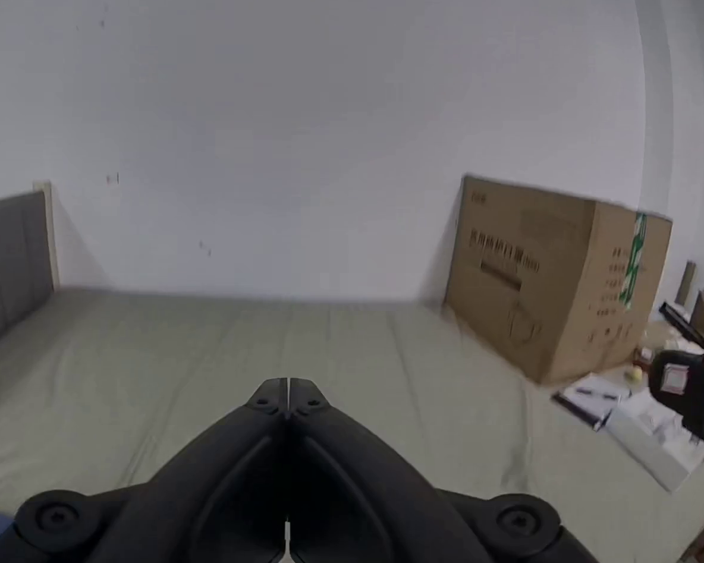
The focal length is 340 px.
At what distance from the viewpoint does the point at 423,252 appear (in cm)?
127.2

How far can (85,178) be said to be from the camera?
84.1cm

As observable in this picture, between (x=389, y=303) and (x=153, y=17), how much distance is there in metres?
1.315

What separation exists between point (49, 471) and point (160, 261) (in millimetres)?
809

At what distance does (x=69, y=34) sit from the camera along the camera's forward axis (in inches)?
24.77

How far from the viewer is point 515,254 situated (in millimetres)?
965

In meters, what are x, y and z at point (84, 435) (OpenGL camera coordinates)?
(-0.452, -0.297, -0.433)

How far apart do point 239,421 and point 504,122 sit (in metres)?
1.432

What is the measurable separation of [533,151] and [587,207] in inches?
27.76

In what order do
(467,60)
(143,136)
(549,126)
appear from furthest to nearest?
(549,126) > (467,60) > (143,136)

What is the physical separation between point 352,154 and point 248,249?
0.476m

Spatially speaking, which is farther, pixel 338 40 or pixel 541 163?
pixel 541 163

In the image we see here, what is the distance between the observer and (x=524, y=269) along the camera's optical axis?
92.8 centimetres

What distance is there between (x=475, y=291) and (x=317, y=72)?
918 mm

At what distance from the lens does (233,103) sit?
0.908 m

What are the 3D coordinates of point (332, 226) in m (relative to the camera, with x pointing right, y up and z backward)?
(-0.064, 0.186, -1.142)

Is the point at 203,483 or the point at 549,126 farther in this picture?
the point at 549,126

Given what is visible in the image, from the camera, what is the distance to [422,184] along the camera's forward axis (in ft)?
3.866

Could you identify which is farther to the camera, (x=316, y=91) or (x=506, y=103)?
(x=506, y=103)

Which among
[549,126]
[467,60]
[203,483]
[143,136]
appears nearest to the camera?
[203,483]

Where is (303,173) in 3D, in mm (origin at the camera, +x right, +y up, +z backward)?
(-153, 352, -1052)

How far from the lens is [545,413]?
71.3 cm

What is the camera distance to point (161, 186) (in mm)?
935
